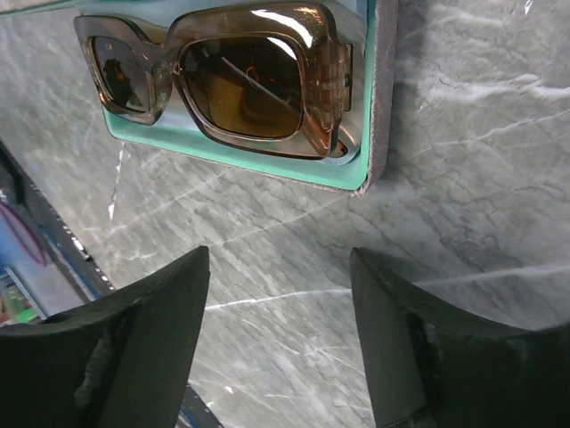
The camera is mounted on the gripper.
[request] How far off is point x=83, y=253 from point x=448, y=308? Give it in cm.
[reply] 39.6 centimetres
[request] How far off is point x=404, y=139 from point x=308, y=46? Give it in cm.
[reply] 4.6 centimetres
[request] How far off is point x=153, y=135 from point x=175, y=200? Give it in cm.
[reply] 5.9 centimetres
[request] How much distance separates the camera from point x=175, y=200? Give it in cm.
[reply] 22.0 centimetres
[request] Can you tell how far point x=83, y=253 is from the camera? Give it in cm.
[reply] 37.8 centimetres
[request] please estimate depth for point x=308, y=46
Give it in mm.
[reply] 94 millimetres
